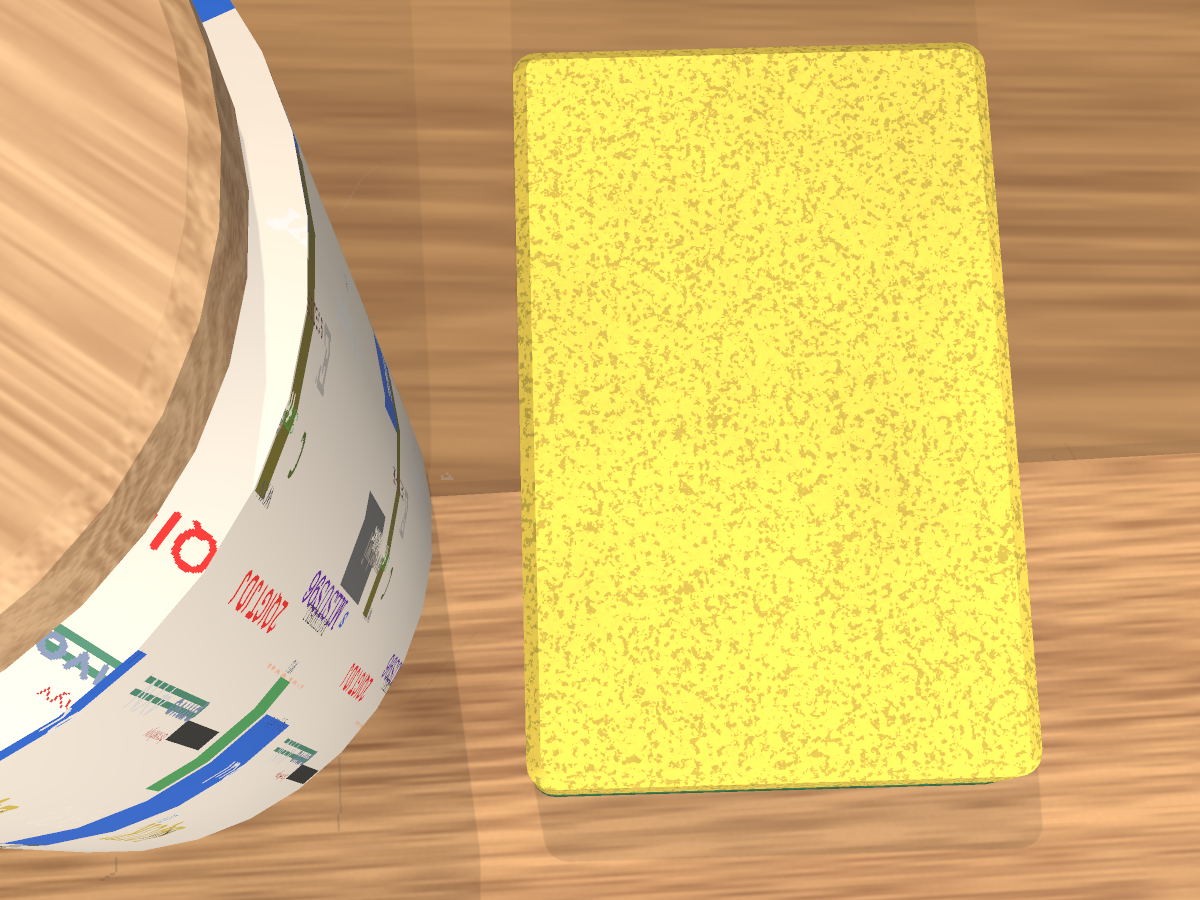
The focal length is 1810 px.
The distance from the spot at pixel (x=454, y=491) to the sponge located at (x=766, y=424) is 0.05 metres.
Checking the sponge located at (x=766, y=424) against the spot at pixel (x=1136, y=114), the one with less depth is the sponge located at (x=766, y=424).
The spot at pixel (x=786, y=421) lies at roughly 0.25 metres from the camera.
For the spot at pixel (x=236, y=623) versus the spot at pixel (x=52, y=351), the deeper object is the spot at pixel (x=236, y=623).
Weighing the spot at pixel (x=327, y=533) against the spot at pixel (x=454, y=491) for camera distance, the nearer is the spot at pixel (x=327, y=533).
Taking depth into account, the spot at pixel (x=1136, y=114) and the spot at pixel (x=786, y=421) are 0.09 metres apart.
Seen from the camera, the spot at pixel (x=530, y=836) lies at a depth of 0.26 metres.
